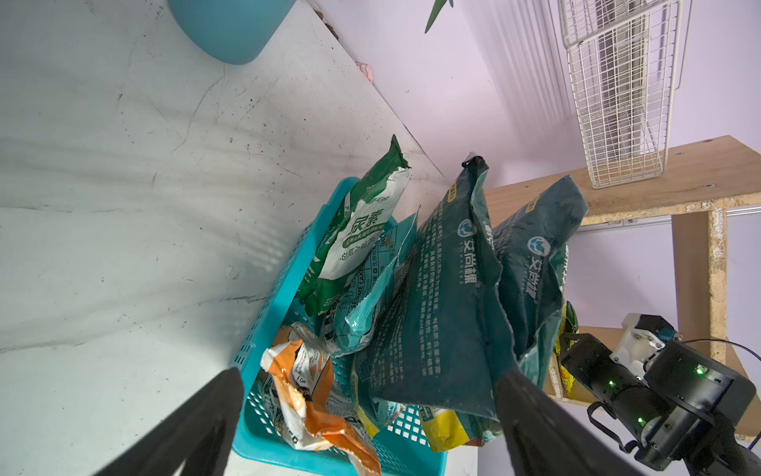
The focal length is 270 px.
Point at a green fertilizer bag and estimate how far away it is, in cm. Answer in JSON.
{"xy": [347, 248], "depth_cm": 25.9}
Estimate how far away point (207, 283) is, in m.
0.279
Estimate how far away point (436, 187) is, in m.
0.696
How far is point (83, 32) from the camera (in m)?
0.229
